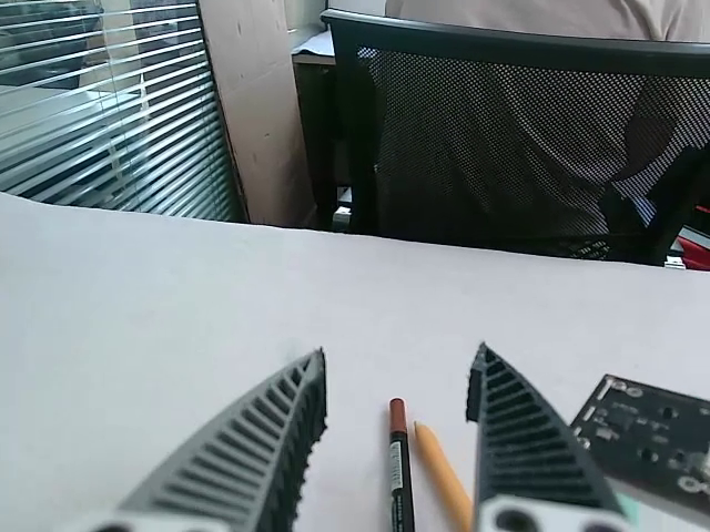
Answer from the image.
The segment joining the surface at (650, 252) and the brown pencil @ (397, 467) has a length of 56.7 cm.
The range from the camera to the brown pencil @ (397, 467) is 26.0 cm.
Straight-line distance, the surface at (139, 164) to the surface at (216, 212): 25.1 cm.
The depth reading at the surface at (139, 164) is 90.3 cm.
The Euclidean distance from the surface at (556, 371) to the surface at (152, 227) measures 39.1 cm.
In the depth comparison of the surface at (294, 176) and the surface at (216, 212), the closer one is the surface at (216, 212).
